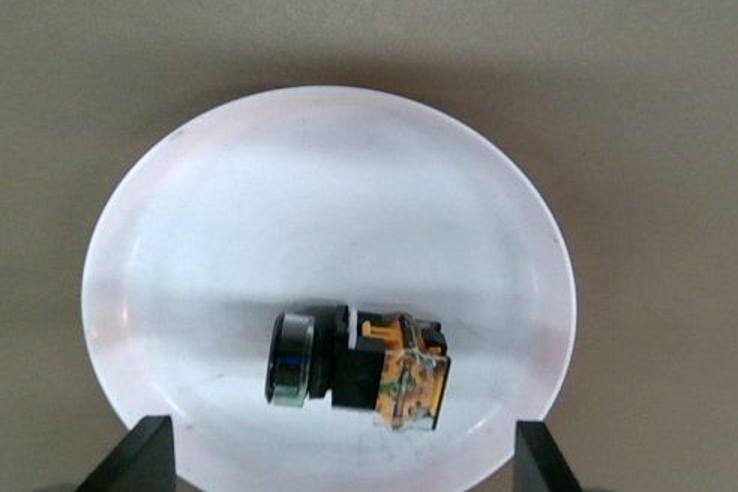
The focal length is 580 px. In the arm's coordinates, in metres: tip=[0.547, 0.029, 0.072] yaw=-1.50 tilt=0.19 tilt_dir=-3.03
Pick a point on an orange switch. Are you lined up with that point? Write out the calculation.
Orange switch: at (356, 368)
Where the gripper would land: (355, 349)
Gap right in the picture: about 0.000 m
Gap up in the picture: about -0.007 m
Picture right, in the arm's axes = (cos(yaw), sin(yaw)) = (cos(-1.50), sin(-1.50)) = (0.071, -0.997)
Picture up, in the arm's axes = (-sin(yaw), cos(yaw)) = (0.997, 0.071)
Move = gap right * picture right + gap up * picture up = 0.000 * (0.071, -0.997) + (-0.007) * (0.997, 0.071) = (-0.007, 0.000) m
Target = tip + move = (0.547, 0.029) + (-0.007, 0.000) = (0.540, 0.029) m
Length of the move = sqrt((-0.007)^2 + 0.000^2) = 0.007 m
Lined up (within 0.02 m)? 0.007 < 0.02, so yes
